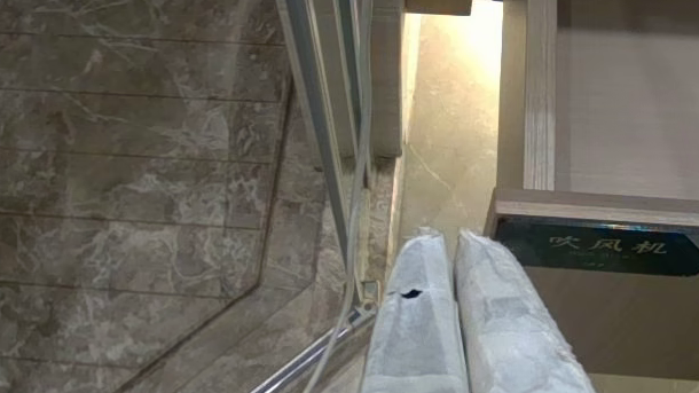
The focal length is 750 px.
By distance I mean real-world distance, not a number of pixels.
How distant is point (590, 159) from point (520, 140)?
0.131 m

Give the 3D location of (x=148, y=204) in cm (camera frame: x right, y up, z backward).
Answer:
(-19.4, -0.9, -73.3)

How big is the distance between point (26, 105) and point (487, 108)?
0.471m

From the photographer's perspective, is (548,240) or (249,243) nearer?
(548,240)

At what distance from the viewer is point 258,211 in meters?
0.728

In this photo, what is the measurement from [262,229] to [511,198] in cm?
46.2

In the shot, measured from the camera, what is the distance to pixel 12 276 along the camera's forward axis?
0.698 meters

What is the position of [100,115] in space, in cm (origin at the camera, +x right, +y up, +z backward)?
(-25.3, 8.0, -78.4)

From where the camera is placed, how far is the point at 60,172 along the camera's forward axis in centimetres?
75.2

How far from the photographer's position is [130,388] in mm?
644

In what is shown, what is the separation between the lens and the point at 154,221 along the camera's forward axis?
2.376ft

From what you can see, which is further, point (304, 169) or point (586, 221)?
point (304, 169)

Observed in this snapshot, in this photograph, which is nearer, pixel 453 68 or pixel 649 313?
pixel 649 313

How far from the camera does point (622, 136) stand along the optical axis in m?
0.490

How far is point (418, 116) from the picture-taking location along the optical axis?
30.90 inches

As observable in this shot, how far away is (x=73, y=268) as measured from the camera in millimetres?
701

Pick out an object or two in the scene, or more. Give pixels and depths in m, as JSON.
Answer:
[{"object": "small dark label", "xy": [607, 244], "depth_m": 0.293}]

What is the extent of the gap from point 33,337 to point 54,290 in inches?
1.84
